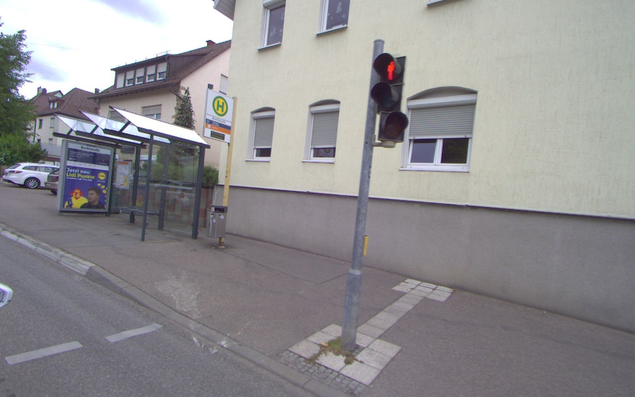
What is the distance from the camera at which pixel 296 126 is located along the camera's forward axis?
27.8 ft

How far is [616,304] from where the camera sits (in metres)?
4.75

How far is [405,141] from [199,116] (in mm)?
19901

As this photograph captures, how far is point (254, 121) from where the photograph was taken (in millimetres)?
9613

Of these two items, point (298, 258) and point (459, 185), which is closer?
point (459, 185)

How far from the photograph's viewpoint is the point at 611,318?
477 centimetres

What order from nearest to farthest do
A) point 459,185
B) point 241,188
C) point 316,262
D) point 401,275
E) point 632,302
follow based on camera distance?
1. point 632,302
2. point 459,185
3. point 401,275
4. point 316,262
5. point 241,188

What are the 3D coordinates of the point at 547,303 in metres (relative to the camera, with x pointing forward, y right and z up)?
(5.21, 3.65, -1.48)

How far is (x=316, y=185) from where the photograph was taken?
26.3 feet

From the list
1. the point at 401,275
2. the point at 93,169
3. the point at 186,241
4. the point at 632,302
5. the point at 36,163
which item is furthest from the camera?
the point at 36,163

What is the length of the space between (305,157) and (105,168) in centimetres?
680

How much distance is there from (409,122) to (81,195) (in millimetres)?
10625

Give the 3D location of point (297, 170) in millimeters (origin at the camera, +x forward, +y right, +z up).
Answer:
(8394, -548, 917)

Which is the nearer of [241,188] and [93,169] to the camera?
[241,188]

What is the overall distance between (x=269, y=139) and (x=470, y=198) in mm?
5609

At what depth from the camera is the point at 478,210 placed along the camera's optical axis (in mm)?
5817

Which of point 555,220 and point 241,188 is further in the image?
point 241,188

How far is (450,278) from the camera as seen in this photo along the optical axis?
6077 mm

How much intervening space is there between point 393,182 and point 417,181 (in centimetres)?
49

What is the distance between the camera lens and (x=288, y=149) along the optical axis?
859 centimetres

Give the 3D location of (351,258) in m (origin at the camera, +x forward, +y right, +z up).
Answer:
(7.31, 0.72, -1.10)

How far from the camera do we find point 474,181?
5957mm

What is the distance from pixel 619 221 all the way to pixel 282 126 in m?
7.06
